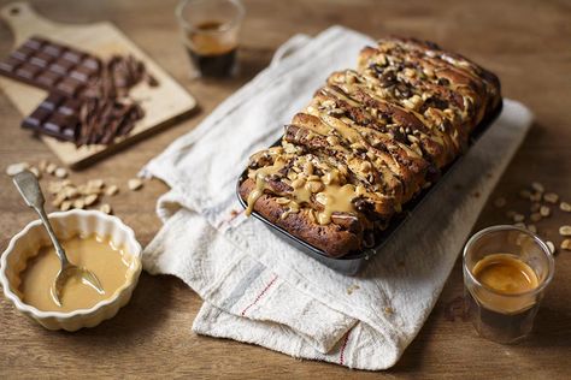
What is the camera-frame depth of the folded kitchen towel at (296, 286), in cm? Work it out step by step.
Edge pixels: (367, 36), (206, 336)
Physical span across the line of sight: about 27.9 cm
Apparent span = sqrt((367 - 206)^2 + (336 - 36)^2) = 340 px
Focal length: about 720 px
Distance from the camera = focal length * physical span / apparent span = 720 * 27.9 / 340 = 59.1 cm
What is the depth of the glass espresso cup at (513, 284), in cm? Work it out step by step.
Edge pixels: (507, 225), (507, 343)
Physical span across the line of sight: about 8.8 cm
Apparent span = 343 - 225 = 118 px
Distance from the camera = focal length * physical span / apparent span = 720 * 8.8 / 118 = 53.7 cm
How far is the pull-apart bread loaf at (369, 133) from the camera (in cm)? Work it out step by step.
Edge pixels: (456, 53), (282, 230)
Physical span across the line of sight: about 19.4 cm
Apparent span = sqrt((456 - 282)^2 + (230 - 53)^2) = 248 px
Distance from the camera = focal length * physical span / apparent span = 720 * 19.4 / 248 = 56.3 cm
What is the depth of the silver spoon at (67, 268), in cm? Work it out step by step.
Edge pixels: (24, 170), (100, 294)
Physical span across the line of sight: about 11.2 cm
Apparent span = sqrt((100 - 24)^2 + (294 - 170)^2) = 145 px
Distance from the camera = focal length * physical span / apparent span = 720 * 11.2 / 145 = 55.6 cm
